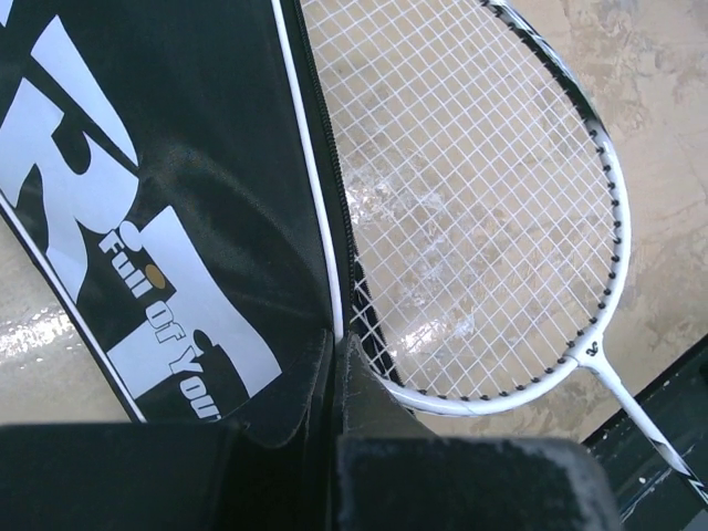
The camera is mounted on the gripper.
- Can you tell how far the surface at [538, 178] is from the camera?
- Approximately 37.9 cm.
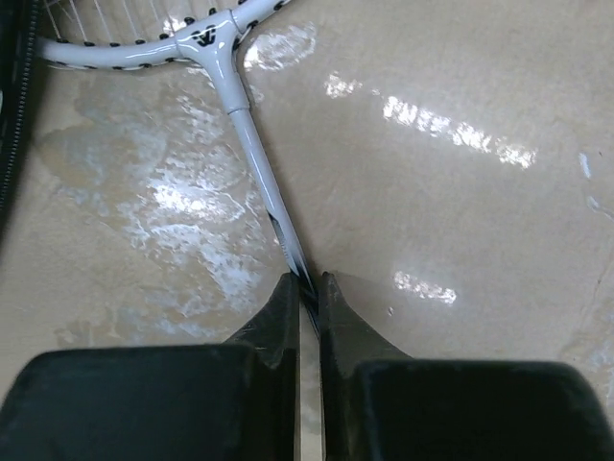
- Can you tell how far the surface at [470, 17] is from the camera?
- Approximately 12.3 cm.
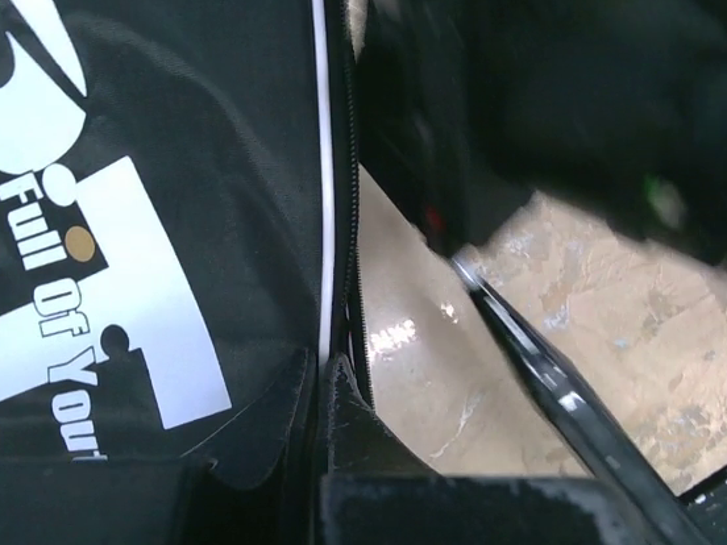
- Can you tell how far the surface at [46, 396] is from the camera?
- Approximately 18.5 cm.
